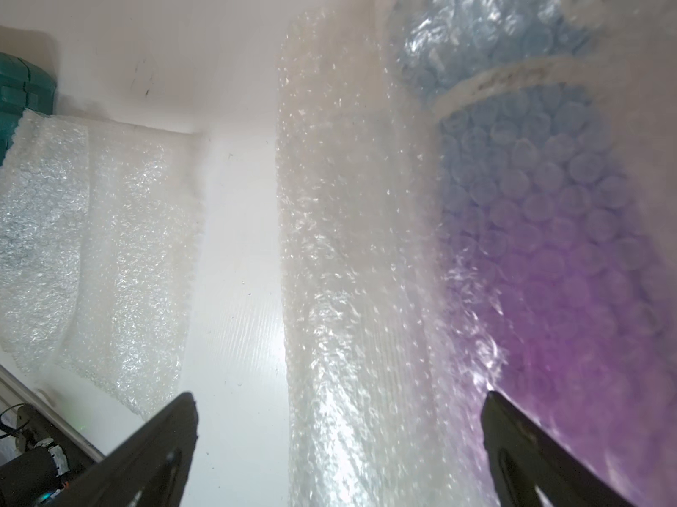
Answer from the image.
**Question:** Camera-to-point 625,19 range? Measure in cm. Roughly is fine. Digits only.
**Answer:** 11

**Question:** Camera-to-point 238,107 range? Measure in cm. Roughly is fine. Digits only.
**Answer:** 25

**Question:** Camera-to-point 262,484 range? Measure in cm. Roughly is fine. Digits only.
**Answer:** 27

